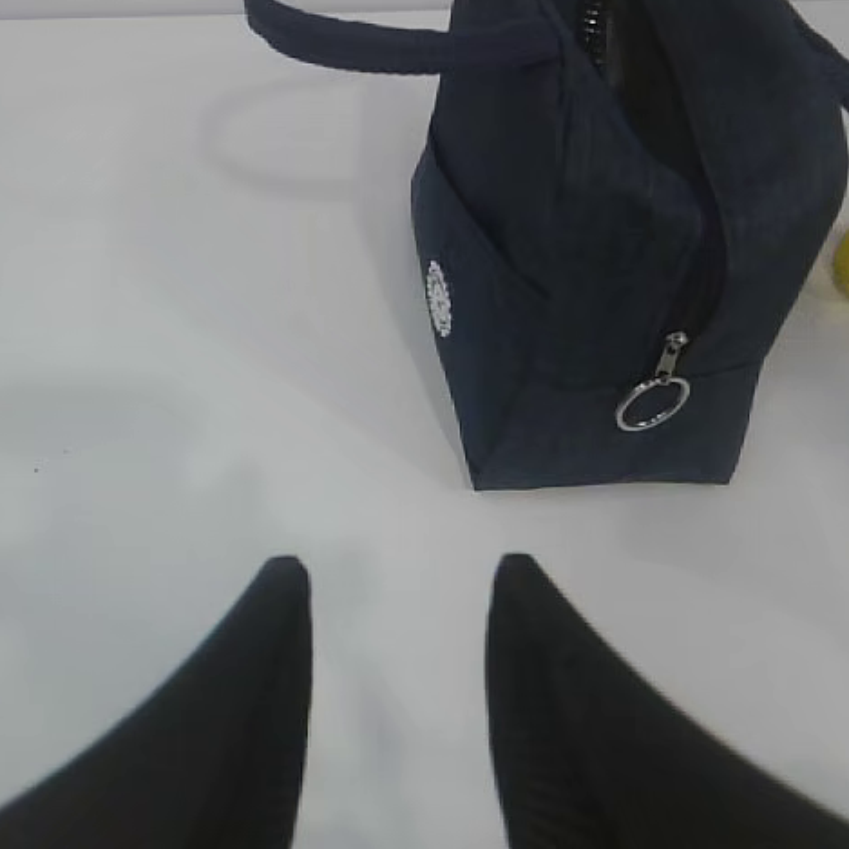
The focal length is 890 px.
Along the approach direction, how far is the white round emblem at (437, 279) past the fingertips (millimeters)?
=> 296 mm
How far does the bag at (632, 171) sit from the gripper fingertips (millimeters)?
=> 225 mm
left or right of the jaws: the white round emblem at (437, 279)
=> right
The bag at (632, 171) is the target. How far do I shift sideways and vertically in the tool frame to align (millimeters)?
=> right by 81 mm; up by 32 mm
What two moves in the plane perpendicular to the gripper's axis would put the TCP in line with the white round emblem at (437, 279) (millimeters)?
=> right by 21 mm; down by 28 mm
